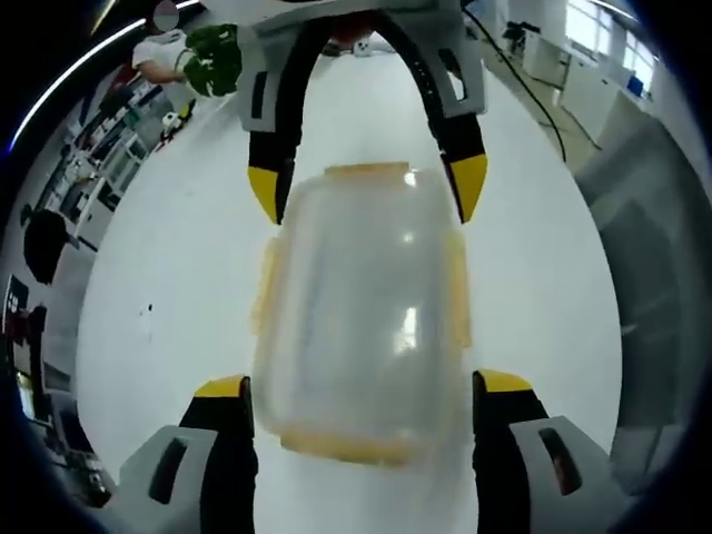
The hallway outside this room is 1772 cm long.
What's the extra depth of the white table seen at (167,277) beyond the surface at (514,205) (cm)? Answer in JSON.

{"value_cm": 4.7}

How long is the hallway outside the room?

1772 cm

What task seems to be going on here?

Gripping or handling a plastic container

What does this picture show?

A fisheye view of robot grippers with yellow tips around a translucent, rounded rectangular container on a white table, with a cluttered room in the background.

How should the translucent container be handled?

Grip it gently by opposite sides and keep it level.

